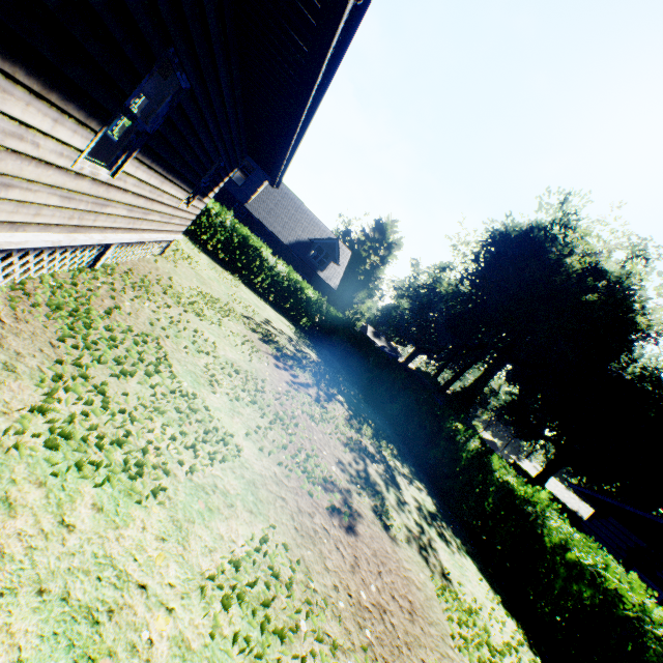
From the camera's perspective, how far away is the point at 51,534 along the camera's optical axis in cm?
234

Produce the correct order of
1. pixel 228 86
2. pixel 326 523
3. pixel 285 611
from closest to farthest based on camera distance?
pixel 285 611 → pixel 326 523 → pixel 228 86

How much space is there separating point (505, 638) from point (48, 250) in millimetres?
9746

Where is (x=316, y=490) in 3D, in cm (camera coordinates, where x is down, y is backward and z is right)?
(263, -547, -25)

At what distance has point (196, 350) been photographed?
664 centimetres

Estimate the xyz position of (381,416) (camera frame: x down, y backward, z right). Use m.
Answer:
(4.04, -15.66, 2.37)

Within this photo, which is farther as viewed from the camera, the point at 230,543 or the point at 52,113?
the point at 230,543

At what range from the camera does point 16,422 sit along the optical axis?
278cm

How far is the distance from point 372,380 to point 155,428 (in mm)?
16126

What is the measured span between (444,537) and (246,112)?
35.3ft

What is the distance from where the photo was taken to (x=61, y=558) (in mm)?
2275

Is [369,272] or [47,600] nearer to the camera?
[47,600]

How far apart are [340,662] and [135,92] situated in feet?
19.8

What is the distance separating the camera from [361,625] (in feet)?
12.6

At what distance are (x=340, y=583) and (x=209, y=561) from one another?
1892 mm

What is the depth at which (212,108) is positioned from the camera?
5.41m

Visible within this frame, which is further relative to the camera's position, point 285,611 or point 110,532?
point 285,611

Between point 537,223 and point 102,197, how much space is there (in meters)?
47.5

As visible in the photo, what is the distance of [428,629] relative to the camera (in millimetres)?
4555

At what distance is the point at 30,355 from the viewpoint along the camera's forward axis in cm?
347

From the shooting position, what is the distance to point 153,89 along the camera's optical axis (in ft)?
31.8

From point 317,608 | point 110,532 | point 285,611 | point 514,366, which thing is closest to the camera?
point 110,532

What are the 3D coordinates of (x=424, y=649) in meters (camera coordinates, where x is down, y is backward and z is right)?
(4.01, -4.19, 1.17)
